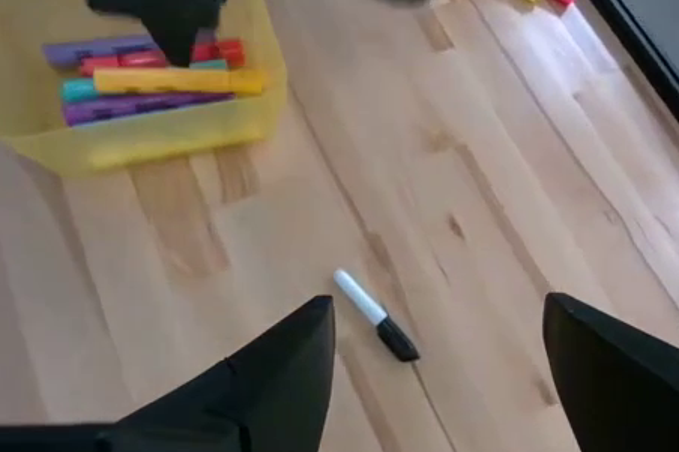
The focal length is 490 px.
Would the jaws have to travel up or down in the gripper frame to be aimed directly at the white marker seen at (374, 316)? Down.
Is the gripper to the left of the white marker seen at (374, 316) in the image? No.
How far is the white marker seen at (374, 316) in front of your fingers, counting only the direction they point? Approximately 21.1 centimeters.
